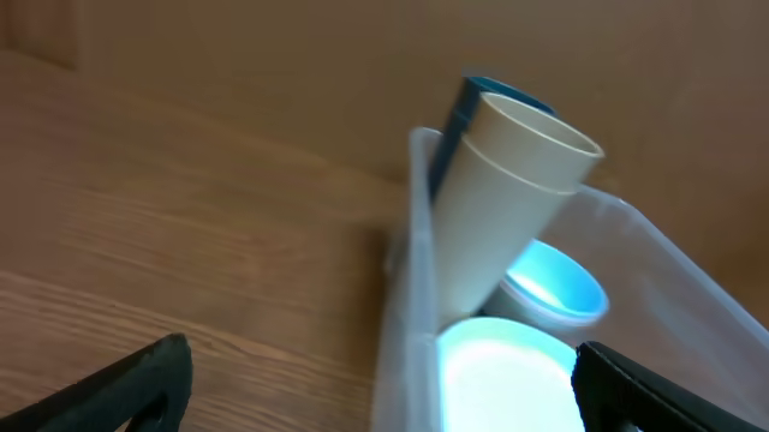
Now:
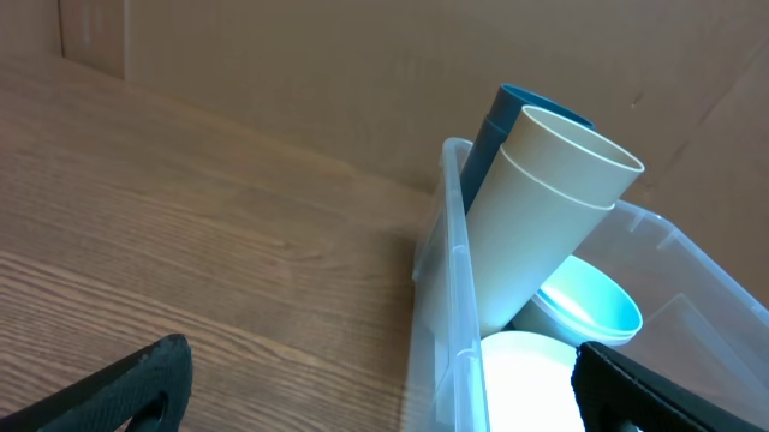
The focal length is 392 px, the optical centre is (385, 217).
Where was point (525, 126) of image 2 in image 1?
[485, 113]
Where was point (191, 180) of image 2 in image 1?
[153, 176]
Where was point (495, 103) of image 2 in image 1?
[461, 92]
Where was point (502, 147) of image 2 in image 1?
[463, 134]
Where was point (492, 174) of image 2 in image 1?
[455, 162]
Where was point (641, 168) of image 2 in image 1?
[599, 153]
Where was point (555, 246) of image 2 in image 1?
[517, 231]
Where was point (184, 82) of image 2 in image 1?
[144, 75]
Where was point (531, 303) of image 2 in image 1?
[499, 288]
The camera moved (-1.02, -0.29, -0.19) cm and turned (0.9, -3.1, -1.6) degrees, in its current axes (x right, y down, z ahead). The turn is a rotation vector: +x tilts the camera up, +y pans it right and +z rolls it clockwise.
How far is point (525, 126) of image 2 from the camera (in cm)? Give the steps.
Match in image 1: (485, 113)
Lens distortion: small
With the camera's turn undone = (485, 113) rotated by (-0.9, 3.1, 1.6) degrees = (510, 121)
Shift in x = 510 - 525 = -15 px
Pixels from centre = 510 - 385 = 125 px
Depth = (focal length * move right - pixels from centre * move ahead) / shift = (392 * (-1.02) - 125 * (-0.19)) / (-15) = (-399.84 - (-23.75)) / (-15) = -376.09 / (-15) = 25.1 cm
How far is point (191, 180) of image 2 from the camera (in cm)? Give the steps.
Match in image 1: (153, 176)
Lens distortion: small
With the camera's turn undone = (153, 176) rotated by (-0.9, 3.1, 1.6) degrees = (182, 177)
Shift in x = 182 - 191 = -9 px, too small to triangulate
Depth by eye: about 43.3 cm
